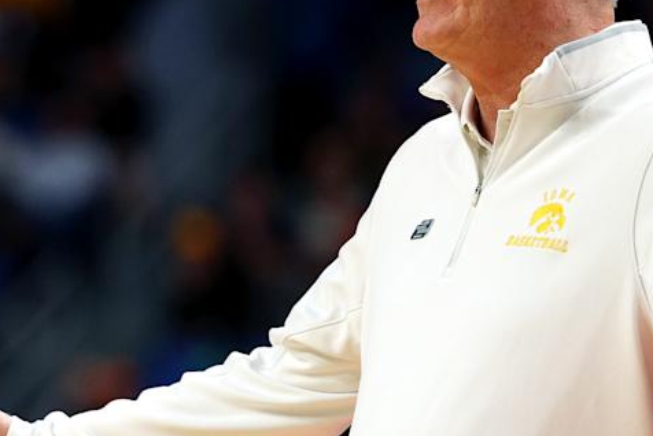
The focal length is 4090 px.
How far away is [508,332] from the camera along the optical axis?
5.31 metres

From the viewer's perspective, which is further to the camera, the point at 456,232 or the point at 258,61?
the point at 258,61

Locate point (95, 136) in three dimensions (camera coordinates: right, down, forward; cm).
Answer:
(-127, -45, 2245)

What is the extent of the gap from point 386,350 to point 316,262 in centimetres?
1457

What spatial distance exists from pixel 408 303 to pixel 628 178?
0.47m

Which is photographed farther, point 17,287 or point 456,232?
point 17,287

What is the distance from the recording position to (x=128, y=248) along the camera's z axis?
844 inches

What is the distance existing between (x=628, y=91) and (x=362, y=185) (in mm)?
15367

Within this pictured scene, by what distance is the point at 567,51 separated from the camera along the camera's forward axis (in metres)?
5.62

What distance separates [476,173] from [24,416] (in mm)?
14399

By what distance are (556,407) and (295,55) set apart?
17882 millimetres

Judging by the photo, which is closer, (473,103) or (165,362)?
(473,103)

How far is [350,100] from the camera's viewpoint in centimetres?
2233

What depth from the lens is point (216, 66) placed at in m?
24.2

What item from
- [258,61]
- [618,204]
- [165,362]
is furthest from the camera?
[258,61]

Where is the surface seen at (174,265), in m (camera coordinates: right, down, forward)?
(-0.79, 0.25, 21.32)

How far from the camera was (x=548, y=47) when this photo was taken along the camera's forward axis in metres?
5.80

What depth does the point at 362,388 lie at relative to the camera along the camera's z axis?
18.9 feet

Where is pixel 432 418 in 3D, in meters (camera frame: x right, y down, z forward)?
(0.14, 0.26, 5.38)

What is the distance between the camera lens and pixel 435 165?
6053 mm

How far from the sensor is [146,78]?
947 inches

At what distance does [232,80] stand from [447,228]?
721 inches

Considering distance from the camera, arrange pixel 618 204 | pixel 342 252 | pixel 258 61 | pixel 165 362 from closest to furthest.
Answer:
pixel 618 204, pixel 342 252, pixel 165 362, pixel 258 61
